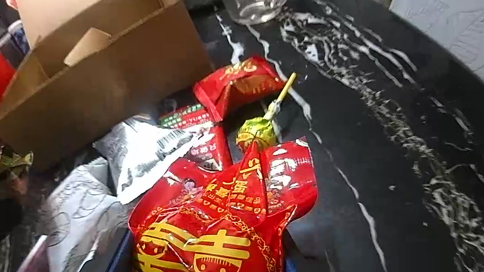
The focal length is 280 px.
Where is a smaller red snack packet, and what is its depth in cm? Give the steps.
Pixel: (232, 87)
Opposite edges: (202, 103), (272, 68)
Size in pixels = sqrt((272 - 202)^2 + (103 - 68)^2) = 78 px
True size ≈ 6.6 cm
Depth = focal length * true size / size in pixels = 280 * 6.6 / 78 = 23.7 cm
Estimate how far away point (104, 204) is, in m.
0.171
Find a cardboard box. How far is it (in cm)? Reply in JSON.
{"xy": [115, 41], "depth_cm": 22.3}
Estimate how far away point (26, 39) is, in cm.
40.2
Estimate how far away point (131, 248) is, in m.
0.107
